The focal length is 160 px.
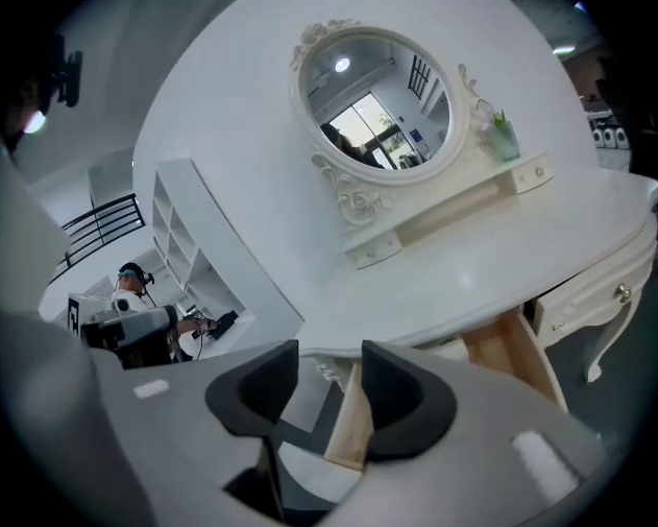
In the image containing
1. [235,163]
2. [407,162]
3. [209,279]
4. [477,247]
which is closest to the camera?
[477,247]

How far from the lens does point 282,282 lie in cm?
96.8

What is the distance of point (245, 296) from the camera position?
2.702 feet

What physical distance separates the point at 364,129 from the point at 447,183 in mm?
321

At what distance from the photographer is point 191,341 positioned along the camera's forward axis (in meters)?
1.137

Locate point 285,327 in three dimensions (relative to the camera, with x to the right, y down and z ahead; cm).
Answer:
(-28.3, 41.1, 95.9)

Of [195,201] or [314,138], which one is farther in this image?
[195,201]

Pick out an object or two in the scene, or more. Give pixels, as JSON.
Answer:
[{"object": "ornate oval mirror", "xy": [376, 101]}]

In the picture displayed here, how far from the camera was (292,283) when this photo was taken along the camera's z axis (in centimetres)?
93.6

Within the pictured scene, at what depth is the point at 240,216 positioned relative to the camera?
826 millimetres

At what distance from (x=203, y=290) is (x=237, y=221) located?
754 millimetres

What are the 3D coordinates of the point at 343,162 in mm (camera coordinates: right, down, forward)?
(47, -330, 461)

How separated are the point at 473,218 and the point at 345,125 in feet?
1.627

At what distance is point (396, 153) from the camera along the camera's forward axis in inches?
16.84

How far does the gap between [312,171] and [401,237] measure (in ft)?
1.371

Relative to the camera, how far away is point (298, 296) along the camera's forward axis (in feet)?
3.213

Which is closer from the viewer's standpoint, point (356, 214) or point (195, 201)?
point (356, 214)

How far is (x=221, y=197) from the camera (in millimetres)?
809
